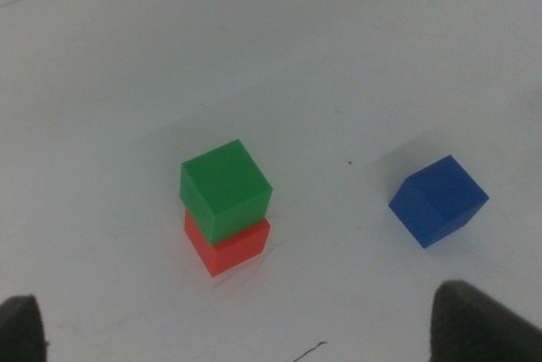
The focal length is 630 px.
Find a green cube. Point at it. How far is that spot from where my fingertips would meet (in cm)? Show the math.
Where the fingertips would meet: at (249, 331), depth ≈ 11.9 cm
Green cube: at (224, 187), depth ≈ 44.7 cm
Forward = object depth - fingertip depth = 44.7 - 11.9 = 32.8 cm
Right of the fingertips ≈ -0.7 cm
Down from the fingertips ≈ -2.2 cm
Straight-line distance = √(forward² + right² + down²) = √(32.8² + (-0.7)² + (-2.2)²) = 32.9 cm
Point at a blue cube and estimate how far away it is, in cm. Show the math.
Location: (439, 198)
Edge pixels: (406, 225), (468, 174)
Size in the image = √((468 - 406)² + (225 - 174)²) = 80 px
Actual size ≈ 6.7 cm
Distance from the camera = focal length · actual size / size in the image = 630 · 6.7 / 80 = 52.8 cm
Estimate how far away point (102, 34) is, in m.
0.67
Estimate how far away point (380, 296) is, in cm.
52.7
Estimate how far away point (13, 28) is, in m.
0.67
